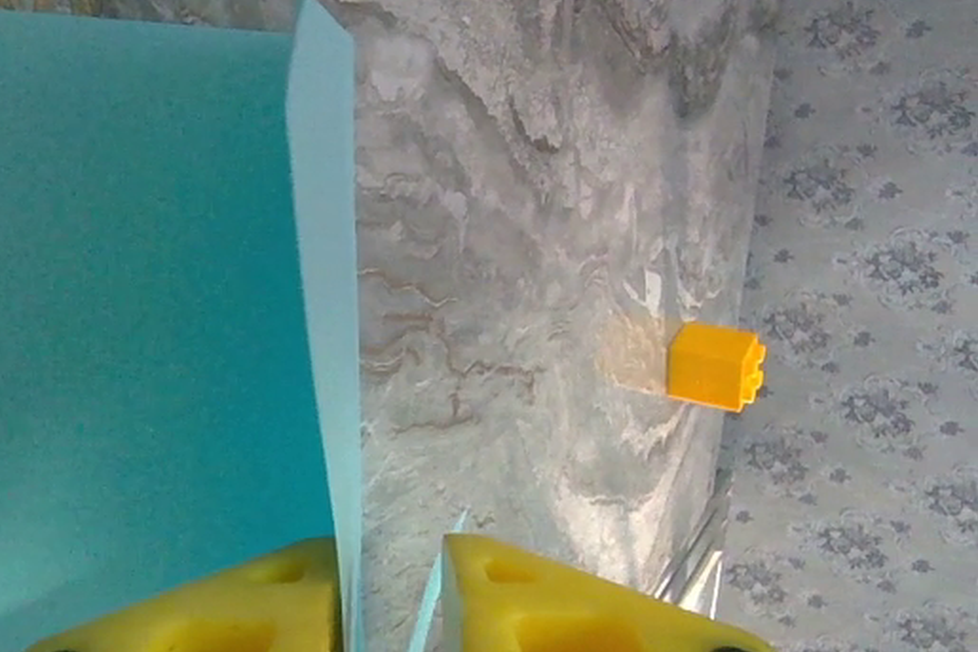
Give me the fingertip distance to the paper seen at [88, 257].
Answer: about 6.4 centimetres
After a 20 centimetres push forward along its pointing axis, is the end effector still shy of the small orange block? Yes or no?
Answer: yes
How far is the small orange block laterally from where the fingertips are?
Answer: right 17.0 centimetres
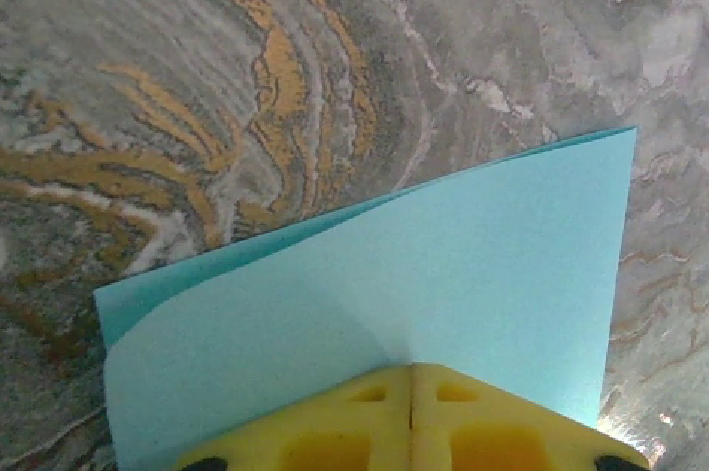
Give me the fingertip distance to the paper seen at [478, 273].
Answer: about 2.3 centimetres
